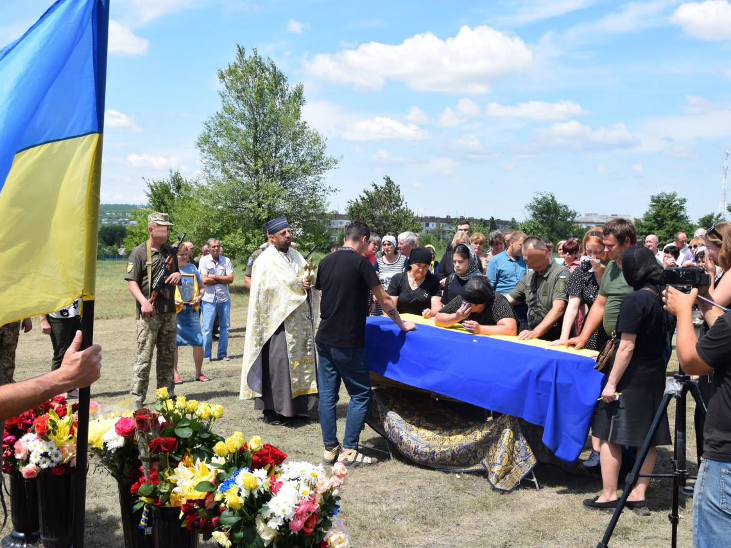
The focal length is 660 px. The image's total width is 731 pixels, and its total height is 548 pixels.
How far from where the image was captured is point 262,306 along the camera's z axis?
6857mm

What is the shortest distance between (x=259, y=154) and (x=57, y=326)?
28.7 meters

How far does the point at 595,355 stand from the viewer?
4.77 meters

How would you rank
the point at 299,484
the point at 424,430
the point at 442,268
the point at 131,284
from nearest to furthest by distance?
the point at 299,484
the point at 424,430
the point at 131,284
the point at 442,268

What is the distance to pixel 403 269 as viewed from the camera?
9.57 meters

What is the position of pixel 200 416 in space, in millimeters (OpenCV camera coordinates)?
(-913, 790, 3667)

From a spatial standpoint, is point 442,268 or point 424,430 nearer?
point 424,430

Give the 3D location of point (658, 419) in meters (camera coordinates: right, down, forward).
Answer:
(1.62, 0.81, 3.70)

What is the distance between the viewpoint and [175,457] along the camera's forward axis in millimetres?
3438

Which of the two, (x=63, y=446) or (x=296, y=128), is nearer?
(x=63, y=446)

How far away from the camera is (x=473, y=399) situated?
507 cm

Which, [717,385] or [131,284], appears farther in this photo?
[131,284]

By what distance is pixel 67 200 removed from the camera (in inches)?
97.4

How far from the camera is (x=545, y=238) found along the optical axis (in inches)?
295

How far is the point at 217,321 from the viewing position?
11.7m

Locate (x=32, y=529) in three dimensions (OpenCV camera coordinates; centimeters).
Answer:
(-206, 157, 407)

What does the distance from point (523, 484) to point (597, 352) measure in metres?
1.21

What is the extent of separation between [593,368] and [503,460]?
3.29 feet

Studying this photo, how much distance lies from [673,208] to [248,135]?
1242 inches

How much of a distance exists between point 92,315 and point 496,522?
10.5 ft

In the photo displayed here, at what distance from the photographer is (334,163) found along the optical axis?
117ft

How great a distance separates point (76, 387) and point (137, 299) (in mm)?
4671

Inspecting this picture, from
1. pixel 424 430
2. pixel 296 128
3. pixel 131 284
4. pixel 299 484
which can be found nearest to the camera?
pixel 299 484
